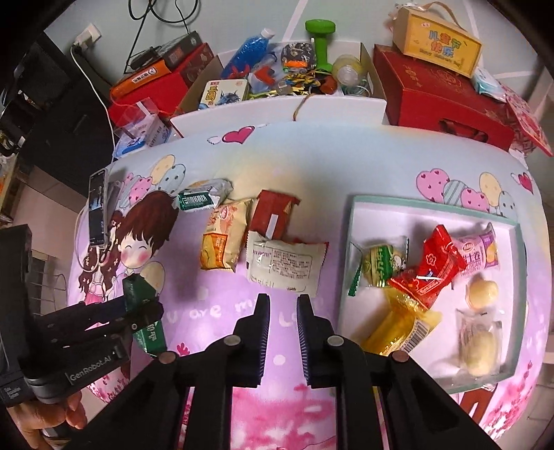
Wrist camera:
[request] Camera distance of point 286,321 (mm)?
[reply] 233mm
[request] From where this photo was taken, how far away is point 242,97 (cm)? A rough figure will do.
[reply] 37cm
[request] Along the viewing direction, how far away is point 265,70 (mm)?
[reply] 368mm
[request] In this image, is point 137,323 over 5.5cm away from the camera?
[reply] yep
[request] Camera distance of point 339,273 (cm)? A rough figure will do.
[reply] 24cm
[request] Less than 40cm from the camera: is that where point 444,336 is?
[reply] yep
